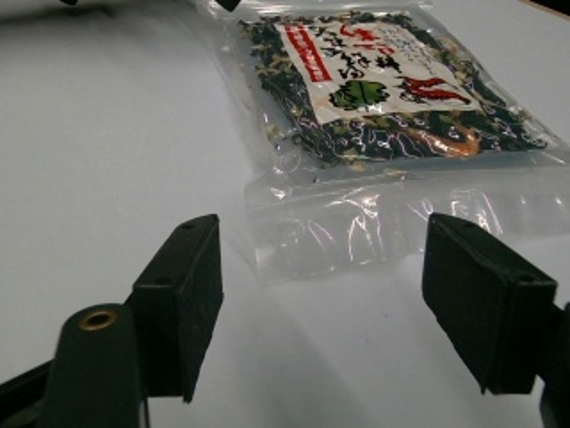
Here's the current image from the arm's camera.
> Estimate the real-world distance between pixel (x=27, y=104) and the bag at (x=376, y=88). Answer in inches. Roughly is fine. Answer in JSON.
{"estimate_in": 8}
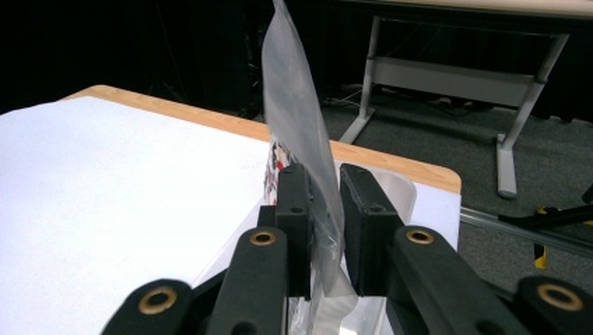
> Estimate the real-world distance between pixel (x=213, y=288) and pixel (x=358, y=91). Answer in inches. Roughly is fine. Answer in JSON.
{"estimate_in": 82}
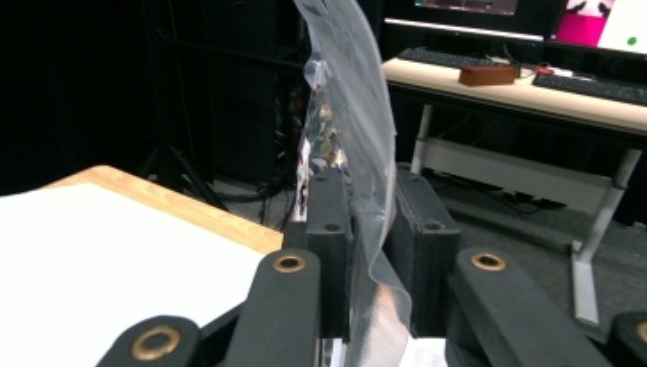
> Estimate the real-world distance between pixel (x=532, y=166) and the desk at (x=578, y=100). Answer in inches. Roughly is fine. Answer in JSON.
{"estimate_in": 20}
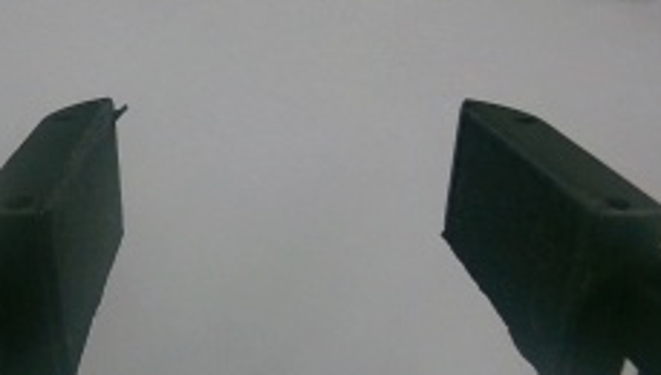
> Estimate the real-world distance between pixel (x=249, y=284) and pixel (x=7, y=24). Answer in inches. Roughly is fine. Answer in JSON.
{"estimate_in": 7}
